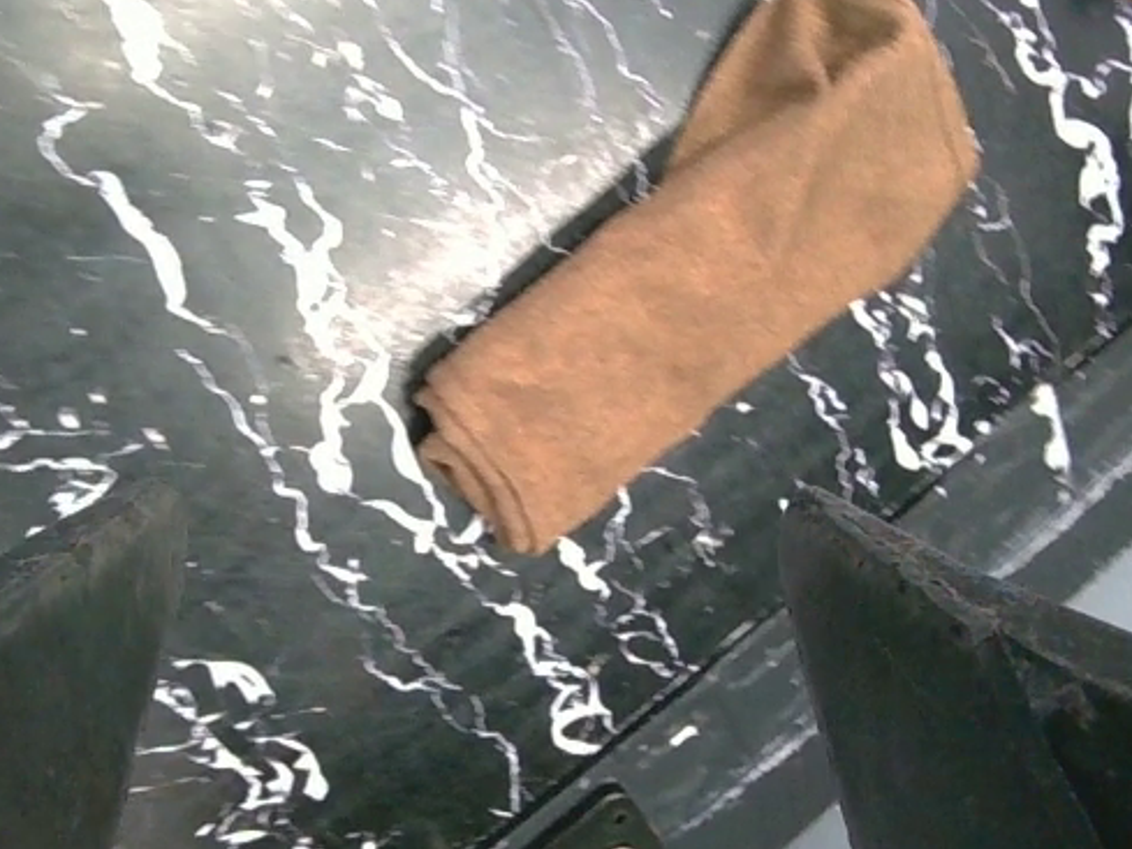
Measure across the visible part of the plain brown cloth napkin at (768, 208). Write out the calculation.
Physical size ≈ 24.7 cm
Edge pixels: (487, 520), (929, 31)
Size in pixels = sqrt((929 - 487)^2 + (520 - 31)^2) = 659 px
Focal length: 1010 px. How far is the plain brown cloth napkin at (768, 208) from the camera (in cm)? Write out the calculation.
Depth = focal length * physical size / size in pixels = 1010 * 24.7 / 659 = 37.9 cm
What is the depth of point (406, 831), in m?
0.421
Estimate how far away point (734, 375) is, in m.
0.394
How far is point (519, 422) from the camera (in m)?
0.365
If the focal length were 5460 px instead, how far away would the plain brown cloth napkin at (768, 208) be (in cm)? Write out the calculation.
Depth = focal length * physical size / size in pixels = 5460 * 24.7 / 659 = 204.6 cm
